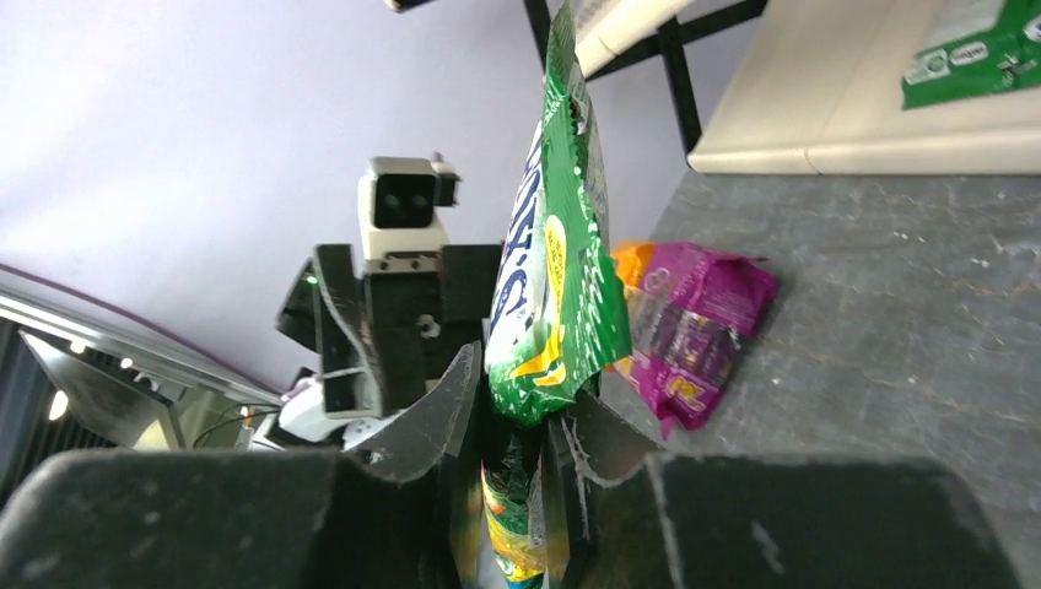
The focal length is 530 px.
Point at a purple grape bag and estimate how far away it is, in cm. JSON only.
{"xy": [699, 297], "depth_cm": 44.0}
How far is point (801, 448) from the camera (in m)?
0.357
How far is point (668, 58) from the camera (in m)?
0.641
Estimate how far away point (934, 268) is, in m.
0.319
